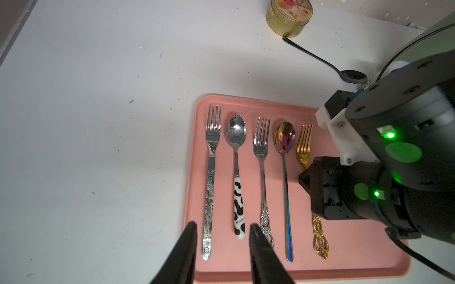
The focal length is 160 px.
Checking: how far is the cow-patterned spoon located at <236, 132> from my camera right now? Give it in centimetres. about 27.2 cm
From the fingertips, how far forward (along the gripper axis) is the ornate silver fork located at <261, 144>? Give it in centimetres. about 19.1 cm
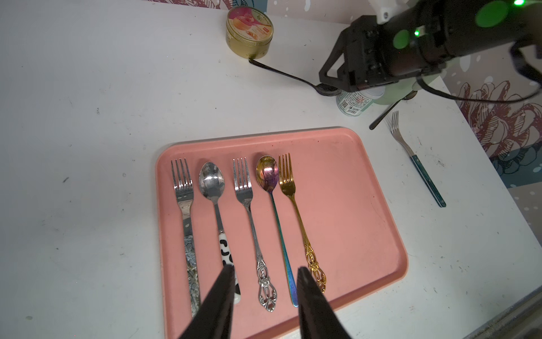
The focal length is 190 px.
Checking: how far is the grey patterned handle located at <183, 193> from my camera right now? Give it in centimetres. about 28.0 cm
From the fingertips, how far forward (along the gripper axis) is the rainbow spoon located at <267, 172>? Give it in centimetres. about 20.4 cm
